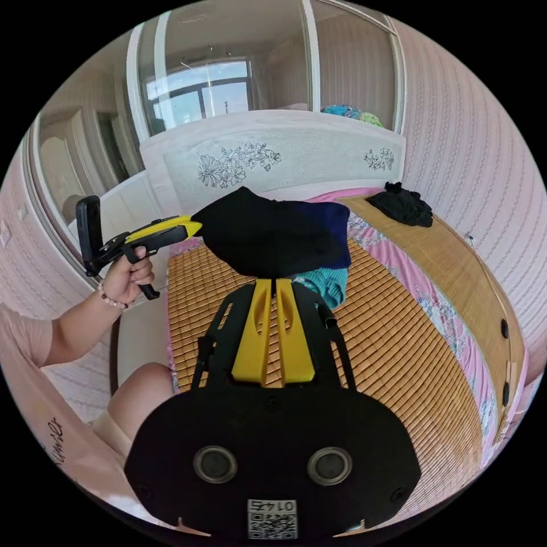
[request] quick check: the point at (334, 155) or the point at (199, 273) closer to cam?
[reply] Of the point at (334, 155) and the point at (199, 273), nearest the camera position is the point at (199, 273).
[request] Distance, the point at (394, 231) to the point at (412, 226)?
[reply] The Euclidean distance from the point at (394, 231) to the point at (412, 226) measures 24.9 centimeters.
[request] how far between the point at (334, 155) and the point at (199, 273)
[reply] In the real scene, the point at (334, 155) and the point at (199, 273) are separated by 115.5 centimeters, point to point.
[request] Which one's further back, the point at (412, 226) or the point at (360, 196)?
[reply] Between the point at (360, 196) and the point at (412, 226), the one that lies farther from the camera is the point at (360, 196).
